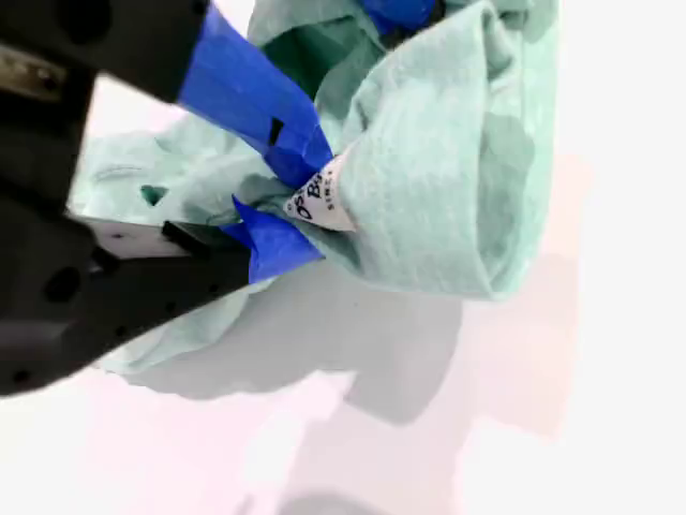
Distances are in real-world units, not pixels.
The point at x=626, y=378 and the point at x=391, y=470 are 3.0 inches apart.
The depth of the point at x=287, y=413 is 6.8 inches.
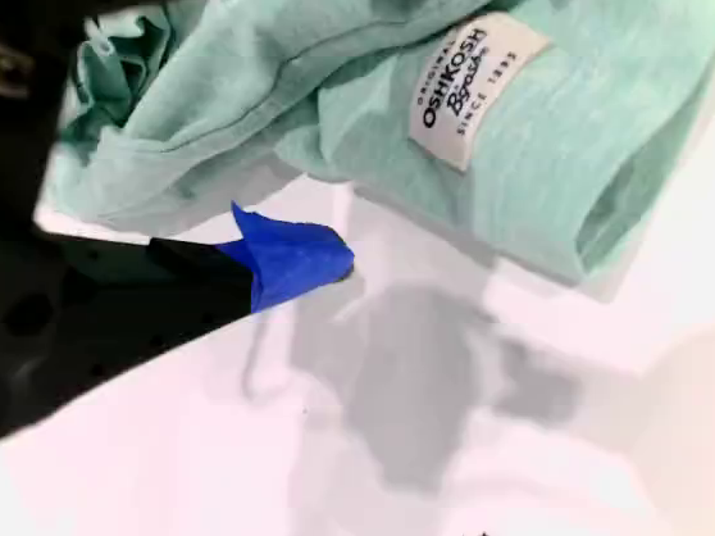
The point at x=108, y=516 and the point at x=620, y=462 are 7.6 inches apart.
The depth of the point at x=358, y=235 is 5.5 inches.
